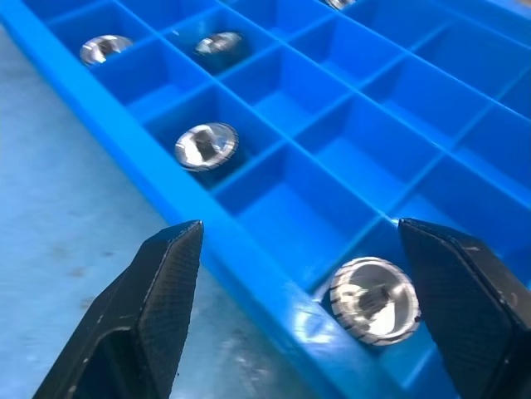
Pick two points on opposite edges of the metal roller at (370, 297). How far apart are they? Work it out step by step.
True size: about 3.7 cm
Edges: (340, 267), (409, 336)
Apparent size = sqrt((409 - 340)^2 + (336 - 267)^2) = 98 px
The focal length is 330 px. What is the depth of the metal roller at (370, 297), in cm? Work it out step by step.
Depth = focal length * true size / apparent size = 330 * 3.7 / 98 = 12.5 cm
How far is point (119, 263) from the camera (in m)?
0.16
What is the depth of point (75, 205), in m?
0.18
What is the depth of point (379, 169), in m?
0.18
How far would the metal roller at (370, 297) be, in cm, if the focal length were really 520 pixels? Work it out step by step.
Depth = focal length * true size / apparent size = 520 * 3.7 / 98 = 19.6 cm
